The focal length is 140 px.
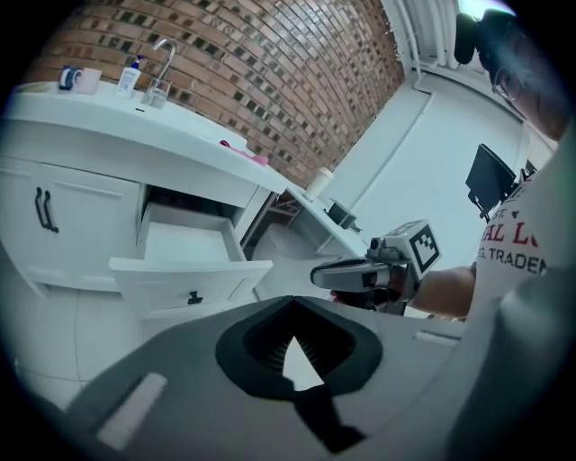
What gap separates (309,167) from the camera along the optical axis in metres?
1.22

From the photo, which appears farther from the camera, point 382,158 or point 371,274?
point 382,158

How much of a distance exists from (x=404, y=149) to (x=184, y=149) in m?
1.65

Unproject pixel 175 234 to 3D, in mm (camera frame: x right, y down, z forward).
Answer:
(-338, 18, 331)

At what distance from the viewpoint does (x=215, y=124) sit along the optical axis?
0.62 m

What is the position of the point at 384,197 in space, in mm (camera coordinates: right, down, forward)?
(852, -279, 1070)

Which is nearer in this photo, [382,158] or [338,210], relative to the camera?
[338,210]

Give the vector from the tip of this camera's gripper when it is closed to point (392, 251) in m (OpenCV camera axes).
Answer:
(0.137, -0.020, 0.055)

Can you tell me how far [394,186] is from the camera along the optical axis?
1026mm

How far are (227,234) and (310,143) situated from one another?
1.04 m

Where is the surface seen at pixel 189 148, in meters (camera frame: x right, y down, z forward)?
(-0.197, -0.157, 0.205)

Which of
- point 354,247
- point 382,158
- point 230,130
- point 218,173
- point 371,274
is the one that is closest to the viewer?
point 371,274

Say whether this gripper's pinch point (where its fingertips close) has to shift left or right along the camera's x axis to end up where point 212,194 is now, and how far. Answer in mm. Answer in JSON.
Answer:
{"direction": "left", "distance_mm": 213}

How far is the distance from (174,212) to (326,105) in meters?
1.25

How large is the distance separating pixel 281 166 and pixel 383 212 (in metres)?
0.98

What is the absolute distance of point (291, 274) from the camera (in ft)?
2.37

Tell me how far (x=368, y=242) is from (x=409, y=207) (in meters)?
0.48

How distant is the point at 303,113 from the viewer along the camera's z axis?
829mm

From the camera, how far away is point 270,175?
0.36 meters

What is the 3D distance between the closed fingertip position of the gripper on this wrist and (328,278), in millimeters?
75

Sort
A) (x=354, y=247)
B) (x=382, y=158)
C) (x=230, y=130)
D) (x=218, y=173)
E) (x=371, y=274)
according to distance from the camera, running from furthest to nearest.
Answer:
(x=382, y=158) → (x=230, y=130) → (x=354, y=247) → (x=218, y=173) → (x=371, y=274)

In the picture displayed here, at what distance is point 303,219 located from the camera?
140.4 centimetres

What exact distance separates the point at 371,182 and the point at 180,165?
140.6 cm

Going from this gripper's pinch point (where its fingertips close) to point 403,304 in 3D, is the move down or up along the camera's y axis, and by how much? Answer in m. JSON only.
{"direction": "down", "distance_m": 0.057}

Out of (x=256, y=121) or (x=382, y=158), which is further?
(x=382, y=158)

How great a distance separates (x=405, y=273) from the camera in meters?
0.14

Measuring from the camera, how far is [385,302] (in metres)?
0.16
